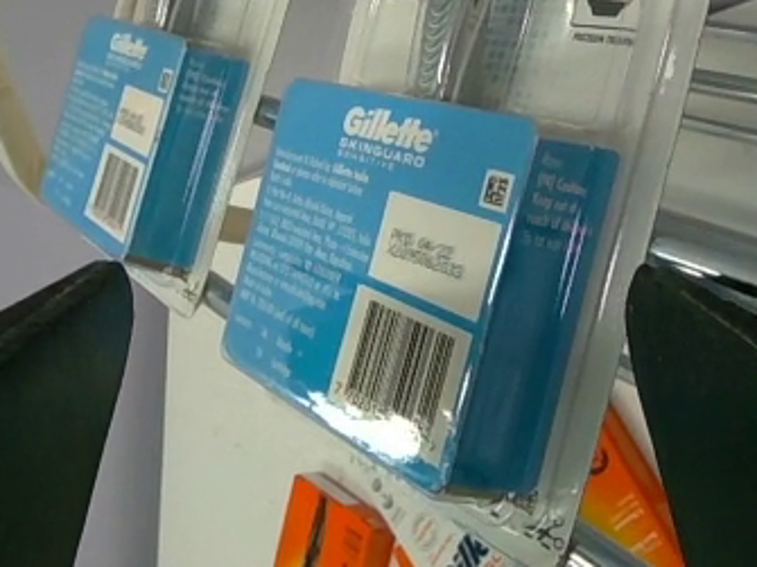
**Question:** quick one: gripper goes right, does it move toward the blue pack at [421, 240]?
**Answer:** Yep

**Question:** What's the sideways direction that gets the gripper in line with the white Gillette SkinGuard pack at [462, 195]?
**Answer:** Right

